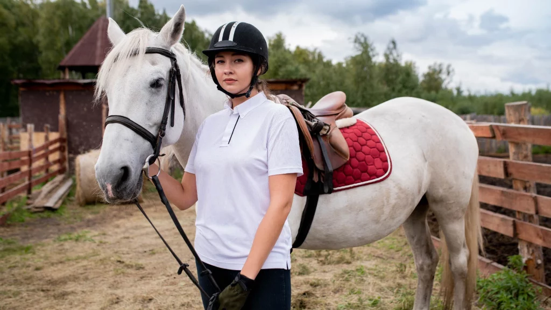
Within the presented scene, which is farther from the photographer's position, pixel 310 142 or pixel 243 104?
pixel 310 142

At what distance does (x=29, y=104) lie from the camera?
10344mm

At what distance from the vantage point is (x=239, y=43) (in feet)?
4.26

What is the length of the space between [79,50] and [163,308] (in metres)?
14.5

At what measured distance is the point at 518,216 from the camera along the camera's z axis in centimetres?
349

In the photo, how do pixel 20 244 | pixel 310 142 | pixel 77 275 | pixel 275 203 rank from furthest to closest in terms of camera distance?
pixel 20 244 > pixel 77 275 > pixel 310 142 > pixel 275 203

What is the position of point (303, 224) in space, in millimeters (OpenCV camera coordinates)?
(153, 384, 2111)

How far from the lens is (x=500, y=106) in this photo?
22281mm

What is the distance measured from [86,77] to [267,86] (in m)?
19.7

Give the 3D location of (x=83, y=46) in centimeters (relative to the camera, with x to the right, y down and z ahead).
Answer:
(-762, -433, 1523)

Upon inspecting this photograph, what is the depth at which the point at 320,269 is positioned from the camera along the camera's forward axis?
162 inches

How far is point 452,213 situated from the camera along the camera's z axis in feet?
8.94

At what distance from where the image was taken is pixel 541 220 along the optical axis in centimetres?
552

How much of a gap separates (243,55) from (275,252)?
69cm

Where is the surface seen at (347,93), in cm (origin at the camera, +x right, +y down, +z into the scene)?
(339, -291, 1809)

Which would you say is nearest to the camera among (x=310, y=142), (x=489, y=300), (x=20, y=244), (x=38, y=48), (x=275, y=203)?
(x=275, y=203)

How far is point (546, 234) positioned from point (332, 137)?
2.24 meters

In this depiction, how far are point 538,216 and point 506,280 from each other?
64 centimetres

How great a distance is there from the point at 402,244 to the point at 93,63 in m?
13.4

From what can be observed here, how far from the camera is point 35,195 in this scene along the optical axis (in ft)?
25.0

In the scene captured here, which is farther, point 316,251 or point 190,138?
point 316,251

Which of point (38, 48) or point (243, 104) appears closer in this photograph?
point (243, 104)

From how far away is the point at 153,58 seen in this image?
68.1 inches
